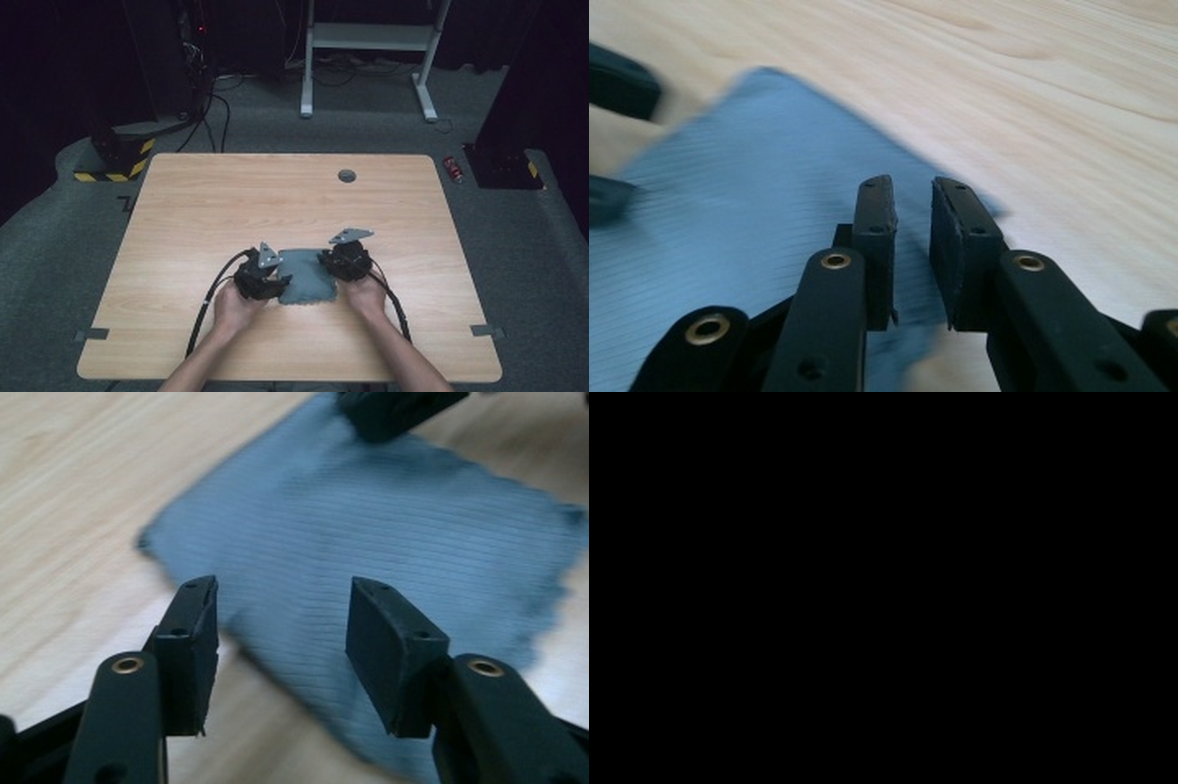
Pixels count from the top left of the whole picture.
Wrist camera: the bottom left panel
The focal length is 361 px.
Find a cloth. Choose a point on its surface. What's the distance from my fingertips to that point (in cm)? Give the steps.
Where the fingertips would meet: at (279, 610), depth ≈ 11.4 cm
Cloth: at (394, 542), depth ≈ 13.7 cm
Ahead = object depth - fingertip depth = 13.7 - 11.4 = 2.3 cm
Right of the fingertips ≈ 4.6 cm
Down from the fingertips ≈ -2.4 cm
Distance = sqrt(ahead^2 + right^2 + down^2) = sqrt(2.3^2 + 4.6^2 + (-2.4)^2) = 5.7 cm
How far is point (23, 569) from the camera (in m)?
0.138
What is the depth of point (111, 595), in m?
0.131
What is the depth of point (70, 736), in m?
0.064
